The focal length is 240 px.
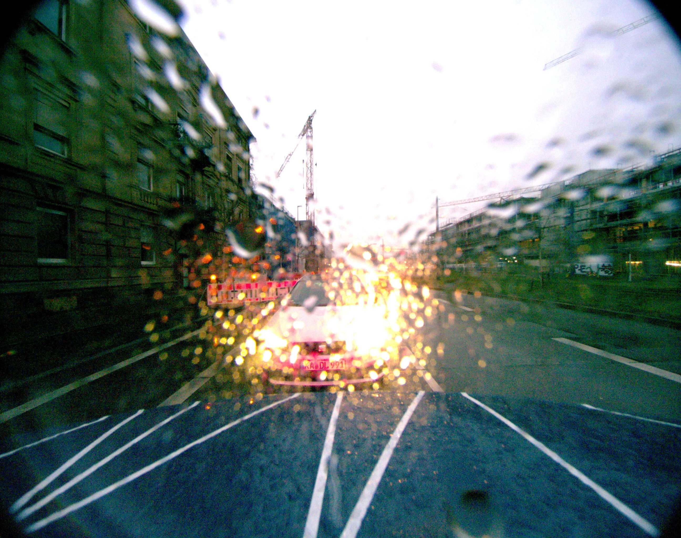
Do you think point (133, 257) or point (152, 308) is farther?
point (133, 257)

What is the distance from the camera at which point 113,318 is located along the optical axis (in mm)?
7869

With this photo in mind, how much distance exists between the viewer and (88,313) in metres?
8.53

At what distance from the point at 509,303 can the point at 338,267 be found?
39.6 feet

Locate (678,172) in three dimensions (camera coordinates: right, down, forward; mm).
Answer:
(51676, -15190, 36689)

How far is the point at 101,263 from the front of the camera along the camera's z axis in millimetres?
9296

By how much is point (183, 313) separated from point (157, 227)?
5.50m

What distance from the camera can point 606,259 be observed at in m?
45.0

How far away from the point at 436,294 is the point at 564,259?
54.3m

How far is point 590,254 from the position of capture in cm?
4500

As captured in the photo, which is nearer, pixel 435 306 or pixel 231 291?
pixel 435 306

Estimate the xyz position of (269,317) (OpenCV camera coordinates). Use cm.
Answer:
(-338, 216, 1117)

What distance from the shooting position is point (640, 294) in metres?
13.2

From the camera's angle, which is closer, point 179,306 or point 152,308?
point 152,308

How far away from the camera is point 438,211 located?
27413 millimetres

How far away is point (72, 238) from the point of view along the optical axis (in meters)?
8.44

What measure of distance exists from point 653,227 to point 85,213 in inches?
2692

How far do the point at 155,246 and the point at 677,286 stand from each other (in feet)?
111

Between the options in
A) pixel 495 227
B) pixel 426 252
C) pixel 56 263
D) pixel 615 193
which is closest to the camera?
pixel 56 263

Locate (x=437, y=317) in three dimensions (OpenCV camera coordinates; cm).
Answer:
(301, 145, 753)

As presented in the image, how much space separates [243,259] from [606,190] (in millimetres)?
60629

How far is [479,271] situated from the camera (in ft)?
163

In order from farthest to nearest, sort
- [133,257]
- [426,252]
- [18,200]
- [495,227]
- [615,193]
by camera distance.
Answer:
[495,227], [615,193], [426,252], [133,257], [18,200]
